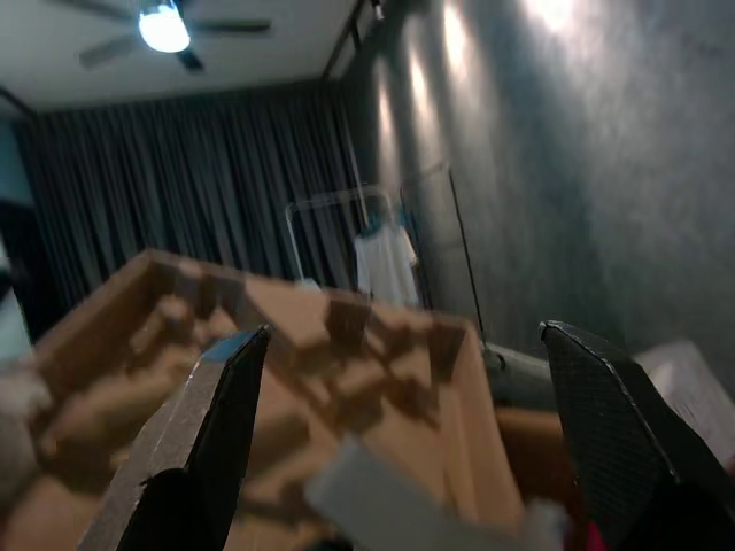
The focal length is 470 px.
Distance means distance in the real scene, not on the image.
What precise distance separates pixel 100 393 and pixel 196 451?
0.973 feet

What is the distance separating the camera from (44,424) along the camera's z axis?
285 millimetres

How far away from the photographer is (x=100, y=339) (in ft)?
1.139

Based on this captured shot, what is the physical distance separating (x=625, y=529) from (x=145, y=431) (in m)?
0.077

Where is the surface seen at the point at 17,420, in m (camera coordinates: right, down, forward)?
(-0.205, 0.087, 0.270)

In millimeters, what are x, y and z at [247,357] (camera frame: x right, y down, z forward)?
(-24, 17, 92)

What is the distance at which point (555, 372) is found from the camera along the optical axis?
102 mm

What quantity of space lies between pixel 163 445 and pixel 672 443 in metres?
0.075

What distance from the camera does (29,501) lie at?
0.251 m

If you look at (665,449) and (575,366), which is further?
(575,366)

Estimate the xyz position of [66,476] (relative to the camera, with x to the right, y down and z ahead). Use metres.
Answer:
(-0.170, 0.116, 0.260)

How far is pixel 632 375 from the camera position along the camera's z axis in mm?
79

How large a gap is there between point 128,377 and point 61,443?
0.073 metres

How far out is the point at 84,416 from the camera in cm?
28.7

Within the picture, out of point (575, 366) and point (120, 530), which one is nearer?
point (120, 530)

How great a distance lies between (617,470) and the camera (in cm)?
7.7

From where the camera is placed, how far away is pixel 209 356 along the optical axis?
0.286 ft

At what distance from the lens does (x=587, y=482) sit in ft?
0.283

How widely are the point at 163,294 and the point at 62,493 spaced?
194 millimetres

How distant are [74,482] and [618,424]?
0.289 metres
